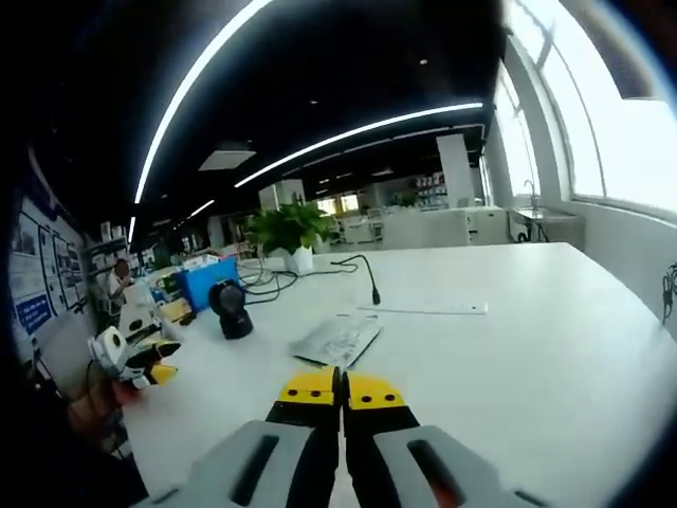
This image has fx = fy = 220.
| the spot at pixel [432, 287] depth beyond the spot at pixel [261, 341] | 4.8 in. |
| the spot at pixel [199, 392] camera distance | 10.9 in. |
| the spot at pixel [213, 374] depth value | 13.0 in. |
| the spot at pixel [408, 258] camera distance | 35.0 in. |
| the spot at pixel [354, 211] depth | 208.4 in. |
